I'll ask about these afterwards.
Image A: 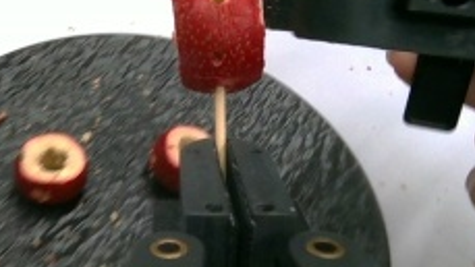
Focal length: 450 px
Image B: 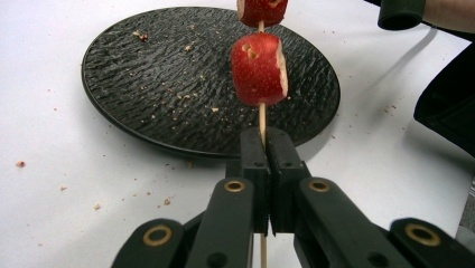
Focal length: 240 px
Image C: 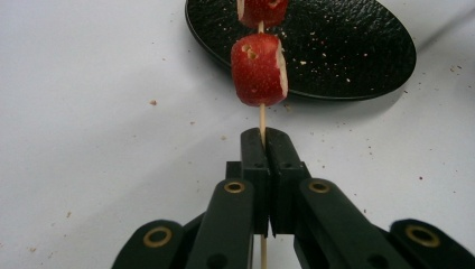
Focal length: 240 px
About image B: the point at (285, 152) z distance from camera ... 8.5 centimeters
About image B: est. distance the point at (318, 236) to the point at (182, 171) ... 11.2 centimeters
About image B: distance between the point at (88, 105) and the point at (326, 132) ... 18.8 centimeters
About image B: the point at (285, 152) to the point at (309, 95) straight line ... 13.3 centimeters
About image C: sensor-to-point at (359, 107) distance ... 19.5 centimeters
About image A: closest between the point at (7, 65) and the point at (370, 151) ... the point at (7, 65)
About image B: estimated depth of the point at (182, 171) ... 15.6 centimeters
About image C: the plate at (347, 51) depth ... 22.1 centimeters
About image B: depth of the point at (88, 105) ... 18.2 centimeters
